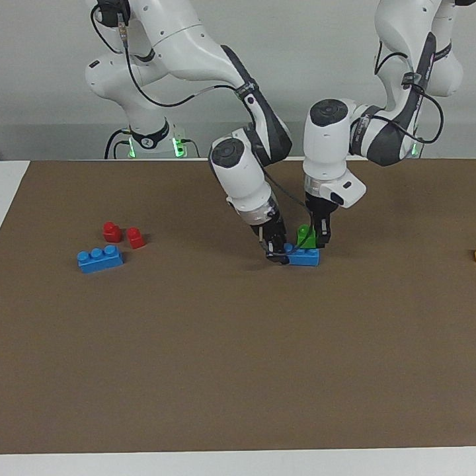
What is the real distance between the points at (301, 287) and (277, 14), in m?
1.086
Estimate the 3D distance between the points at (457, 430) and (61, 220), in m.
1.070
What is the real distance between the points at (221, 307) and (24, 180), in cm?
72.0
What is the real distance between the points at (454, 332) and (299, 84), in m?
1.255
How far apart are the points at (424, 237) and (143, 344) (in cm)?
74.7
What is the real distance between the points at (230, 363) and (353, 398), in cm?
26.9
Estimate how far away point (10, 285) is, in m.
0.970
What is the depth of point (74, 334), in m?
0.908
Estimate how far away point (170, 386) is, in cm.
84.6
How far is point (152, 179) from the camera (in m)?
1.187
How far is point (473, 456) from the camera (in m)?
0.777
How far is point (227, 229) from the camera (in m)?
1.087
